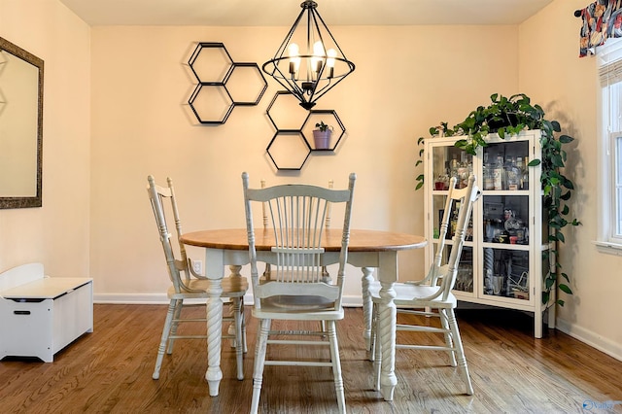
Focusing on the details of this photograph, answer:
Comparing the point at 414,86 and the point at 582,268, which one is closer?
the point at 582,268

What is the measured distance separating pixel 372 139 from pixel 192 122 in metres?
1.56

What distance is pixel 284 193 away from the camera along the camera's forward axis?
65.2 inches

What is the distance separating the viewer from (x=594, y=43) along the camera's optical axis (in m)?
2.52

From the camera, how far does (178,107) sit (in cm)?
355

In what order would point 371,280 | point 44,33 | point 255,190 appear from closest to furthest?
point 255,190 < point 371,280 < point 44,33

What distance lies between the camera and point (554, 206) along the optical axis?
9.23ft

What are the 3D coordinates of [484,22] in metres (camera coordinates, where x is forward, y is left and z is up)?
(3.49, -1.47, 1.56)

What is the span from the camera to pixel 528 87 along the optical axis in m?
3.42

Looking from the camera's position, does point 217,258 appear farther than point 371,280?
No

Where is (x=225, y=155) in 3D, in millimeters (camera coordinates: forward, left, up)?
(3551, 733, 448)

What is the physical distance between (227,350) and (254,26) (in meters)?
2.62

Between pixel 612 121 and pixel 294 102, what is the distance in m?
2.26

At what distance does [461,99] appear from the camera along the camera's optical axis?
3555mm

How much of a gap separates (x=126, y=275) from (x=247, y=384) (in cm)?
203

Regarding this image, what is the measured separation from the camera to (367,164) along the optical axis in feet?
11.7

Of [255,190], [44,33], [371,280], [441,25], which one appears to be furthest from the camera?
[441,25]

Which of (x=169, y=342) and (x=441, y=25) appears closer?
(x=169, y=342)

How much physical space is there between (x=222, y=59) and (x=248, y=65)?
0.77 feet

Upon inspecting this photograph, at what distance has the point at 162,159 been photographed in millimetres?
3559

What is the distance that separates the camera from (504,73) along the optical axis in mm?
3535

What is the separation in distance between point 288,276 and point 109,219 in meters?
2.42

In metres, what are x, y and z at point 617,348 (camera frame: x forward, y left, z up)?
(2.43, -1.81, -0.83)
